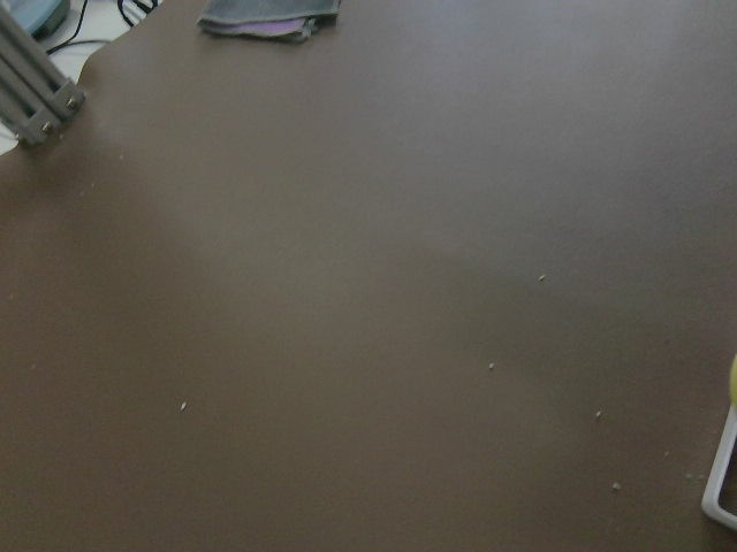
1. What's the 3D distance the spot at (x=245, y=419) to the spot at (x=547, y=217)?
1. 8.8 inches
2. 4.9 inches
1
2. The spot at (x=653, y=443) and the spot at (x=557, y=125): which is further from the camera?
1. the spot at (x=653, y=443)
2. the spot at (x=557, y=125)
2
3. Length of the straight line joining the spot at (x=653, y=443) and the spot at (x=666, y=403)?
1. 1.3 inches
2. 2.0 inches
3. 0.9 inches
3
